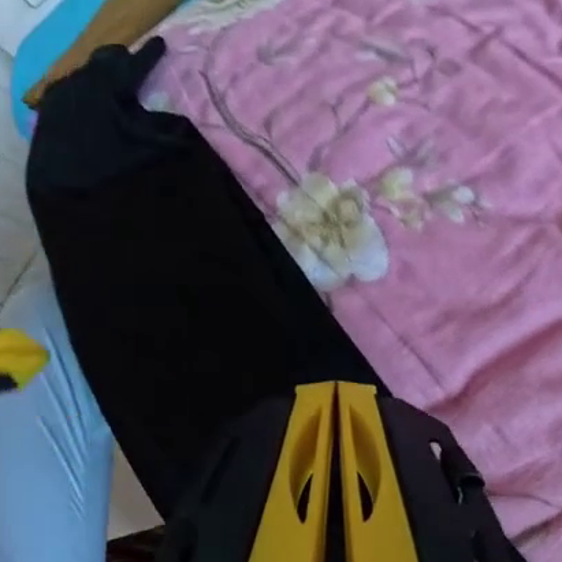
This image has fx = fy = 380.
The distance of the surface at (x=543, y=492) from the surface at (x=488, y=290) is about 134 millimeters.
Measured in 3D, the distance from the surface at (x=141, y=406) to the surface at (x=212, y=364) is 71 millimeters.
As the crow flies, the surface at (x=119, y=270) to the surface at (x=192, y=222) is 79 millimeters.
